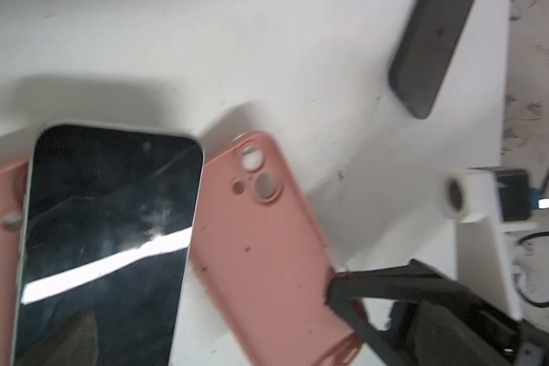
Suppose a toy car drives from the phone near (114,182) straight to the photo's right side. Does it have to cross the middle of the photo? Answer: yes
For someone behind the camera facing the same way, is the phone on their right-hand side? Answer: no
